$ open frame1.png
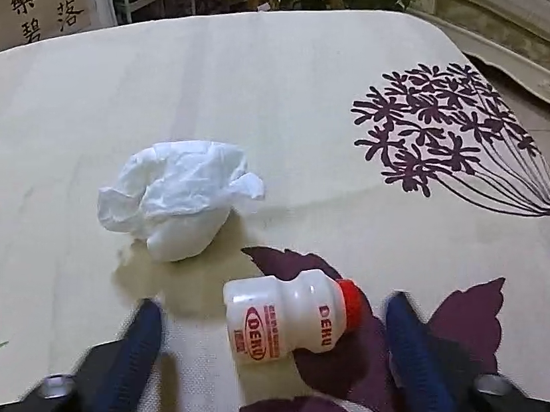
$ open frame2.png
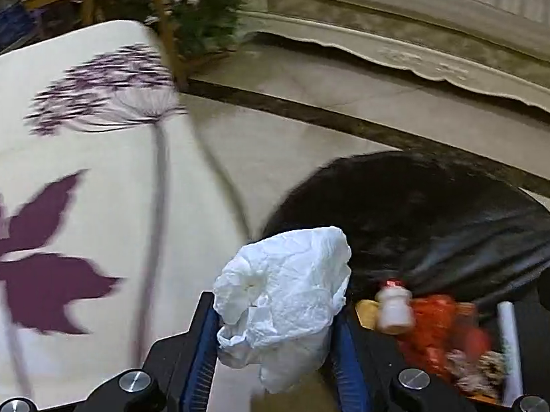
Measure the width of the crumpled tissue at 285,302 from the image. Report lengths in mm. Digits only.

32

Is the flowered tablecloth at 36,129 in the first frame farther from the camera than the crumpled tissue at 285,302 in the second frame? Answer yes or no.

Yes.

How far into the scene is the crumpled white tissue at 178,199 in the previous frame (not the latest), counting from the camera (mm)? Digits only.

126

